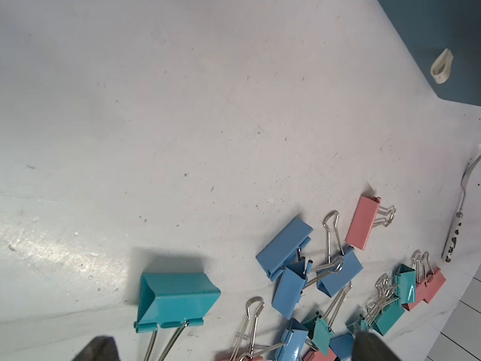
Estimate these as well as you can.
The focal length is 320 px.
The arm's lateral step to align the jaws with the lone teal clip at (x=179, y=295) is 0.030 meters left.
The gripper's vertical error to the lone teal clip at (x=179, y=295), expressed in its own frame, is 0.075 meters down.
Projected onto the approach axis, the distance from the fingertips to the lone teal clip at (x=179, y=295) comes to 0.087 meters.
